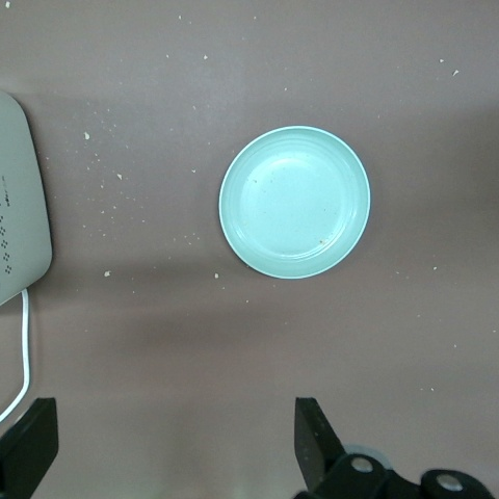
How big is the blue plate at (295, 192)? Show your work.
Actual size: about 19.9 cm
Edges: (294, 126), (294, 278)
Apparent size = 278 - 126 = 152 px
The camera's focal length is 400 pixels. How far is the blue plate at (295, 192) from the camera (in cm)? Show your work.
Distance = focal length * actual size / apparent size = 400 * 19.9 / 152 = 52.4 cm
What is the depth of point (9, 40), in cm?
49.2
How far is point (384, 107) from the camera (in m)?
0.521
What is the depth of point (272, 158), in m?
0.524
